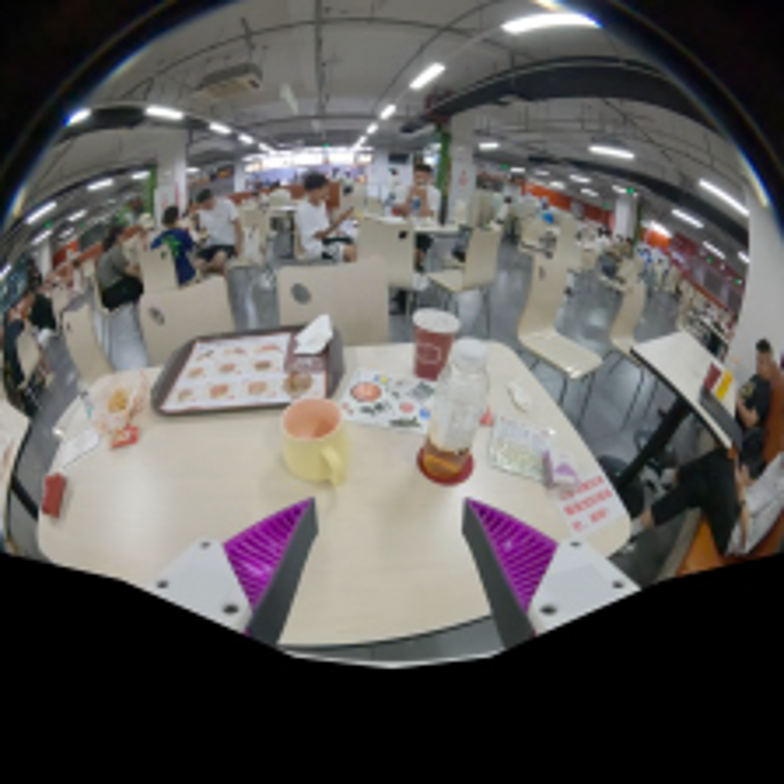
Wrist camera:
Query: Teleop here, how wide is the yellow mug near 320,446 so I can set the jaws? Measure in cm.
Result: about 8.3cm
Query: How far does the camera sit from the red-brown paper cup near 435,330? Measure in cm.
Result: about 54.5cm
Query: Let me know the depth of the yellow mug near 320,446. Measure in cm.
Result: about 37.5cm
